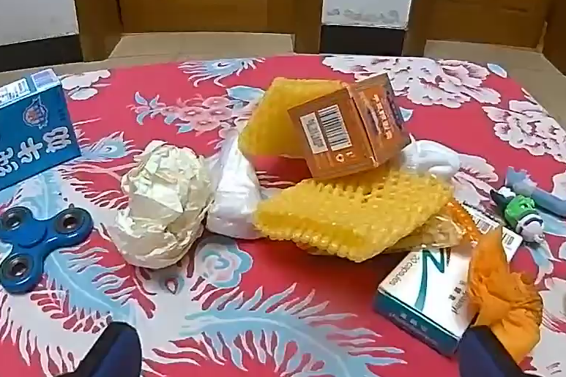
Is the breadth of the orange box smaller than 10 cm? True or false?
true
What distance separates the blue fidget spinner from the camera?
23.9 cm
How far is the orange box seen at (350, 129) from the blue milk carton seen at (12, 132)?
23.4 cm
